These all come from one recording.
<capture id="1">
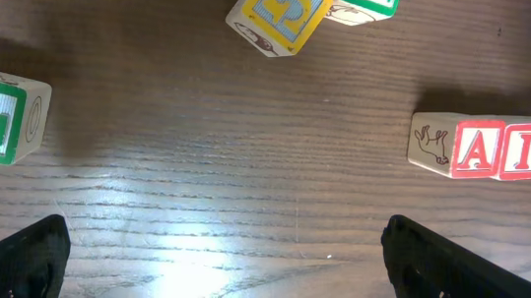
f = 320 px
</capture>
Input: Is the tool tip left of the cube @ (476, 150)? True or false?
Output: True
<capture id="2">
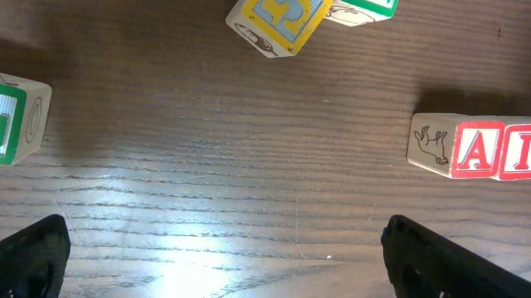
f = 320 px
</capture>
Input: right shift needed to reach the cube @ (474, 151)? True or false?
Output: True
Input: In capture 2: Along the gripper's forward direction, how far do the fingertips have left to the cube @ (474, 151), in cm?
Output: Estimated 6.8 centimetres.
